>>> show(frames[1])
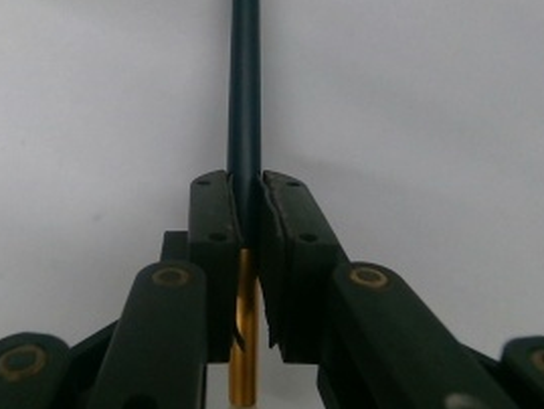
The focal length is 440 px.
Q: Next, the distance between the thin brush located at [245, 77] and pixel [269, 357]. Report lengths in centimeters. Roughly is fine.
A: 8
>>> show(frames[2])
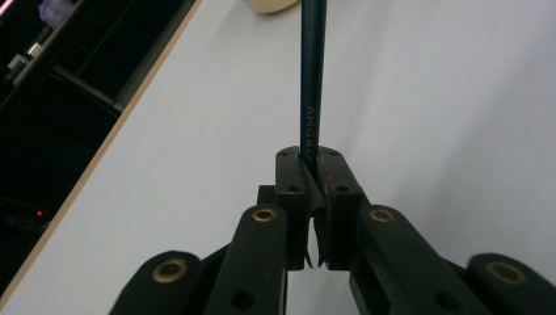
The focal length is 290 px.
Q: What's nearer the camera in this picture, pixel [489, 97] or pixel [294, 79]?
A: pixel [489, 97]
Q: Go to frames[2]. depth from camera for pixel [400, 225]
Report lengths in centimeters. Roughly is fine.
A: 7
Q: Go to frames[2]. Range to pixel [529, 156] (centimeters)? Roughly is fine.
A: 10
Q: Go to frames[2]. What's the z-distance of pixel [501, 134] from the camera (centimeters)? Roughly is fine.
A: 11
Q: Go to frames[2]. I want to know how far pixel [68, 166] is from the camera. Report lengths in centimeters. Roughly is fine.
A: 140
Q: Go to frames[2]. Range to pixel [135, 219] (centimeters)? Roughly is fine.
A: 24
